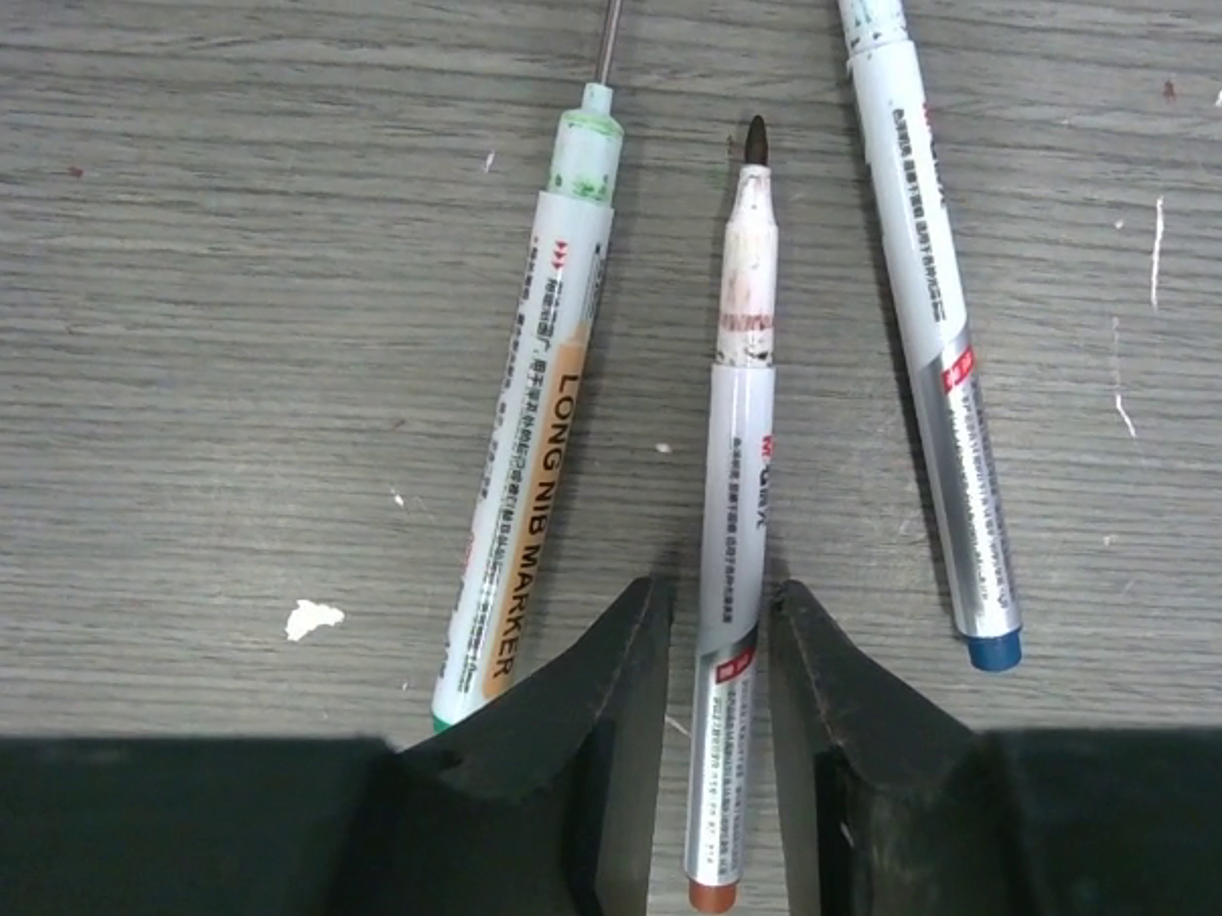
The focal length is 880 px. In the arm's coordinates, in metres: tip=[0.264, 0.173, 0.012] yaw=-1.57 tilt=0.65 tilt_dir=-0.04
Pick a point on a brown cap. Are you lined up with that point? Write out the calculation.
Brown cap: pixel (708, 896)
Going straight down, the gripper lands at: (713, 599)
Offset right in the image ≈ -0.001 m
Offset up in the image ≈ -0.054 m
Image right, in the arm's axes = (cos(yaw), sin(yaw)) = (cos(-1.57), sin(-1.57)) = (0.001, -1.000)
Image up, in the arm's axes = (-sin(yaw), cos(yaw)) = (1.000, 0.001)
Move = offset right * image right + offset up * image up = -0.001 * (0.001, -1.000) + (-0.054) * (1.000, 0.001) = (-0.054, 0.001) m
Target = tip + move = (0.264, 0.173) + (-0.054, 0.001) = (0.210, 0.174) m
Length of the move = sqrt((-0.054)^2 + 0.001^2) = 0.054 m
Lined up (within 0.02 m)? 0.054 >= 0.02, so no
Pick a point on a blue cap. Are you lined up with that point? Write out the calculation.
Blue cap: pixel (996, 653)
Going straight down, the gripper lands at: (713, 599)
Offset right in the image ≈ 0.047 m
Offset up in the image ≈ -0.008 m
Image right, in the arm's axes = (cos(yaw), sin(yaw)) = (cos(-1.57), sin(-1.57)) = (0.001, -1.000)
Image up, in the arm's axes = (-sin(yaw), cos(yaw)) = (1.000, 0.001)
Move = offset right * image right + offset up * image up = 0.047 * (0.001, -1.000) + (-0.008) * (1.000, 0.001) = (-0.008, -0.047) m
Target = tip + move = (0.264, 0.173) + (-0.008, -0.047) = (0.256, 0.126) m
Length of the move = sqrt((-0.008)^2 + (-0.047)^2) = 0.048 m
Lined up (within 0.02 m)? 0.048 >= 0.02, so no
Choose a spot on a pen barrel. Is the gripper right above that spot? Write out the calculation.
Pen barrel: pixel (572, 223)
Going straight down, the gripper lands at: (713, 599)
Offset right in the image ≈ -0.019 m
Offset up in the image ≈ 0.061 m
Image right, in the arm's axes = (cos(yaw), sin(yaw)) = (cos(-1.57), sin(-1.57)) = (0.001, -1.000)
Image up, in the arm's axes = (-sin(yaw), cos(yaw)) = (1.000, 0.001)
Move = offset right * image right + offset up * image up = -0.019 * (0.001, -1.000) + 0.061 * (1.000, 0.001) = (0.061, 0.019) m
Target = tip + move = (0.264, 0.173) + (0.061, 0.019) = (0.325, 0.192) m
Length of the move = sqrt(0.061^2 + 0.019^2) = 0.064 m
Lined up (within 0.02 m)? 0.064 >= 0.02, so no
